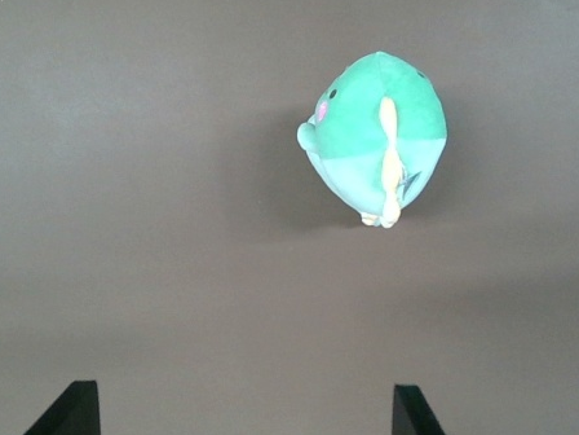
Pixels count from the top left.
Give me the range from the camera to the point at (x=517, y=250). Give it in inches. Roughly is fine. 22 in.
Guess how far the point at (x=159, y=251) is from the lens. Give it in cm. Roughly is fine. 57 cm.
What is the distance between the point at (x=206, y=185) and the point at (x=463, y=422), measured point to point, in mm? 402 mm.
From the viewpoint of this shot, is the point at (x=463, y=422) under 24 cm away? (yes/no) No.
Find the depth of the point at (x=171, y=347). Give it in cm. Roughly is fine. 59 cm.
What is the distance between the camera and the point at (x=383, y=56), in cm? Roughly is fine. 39 cm.
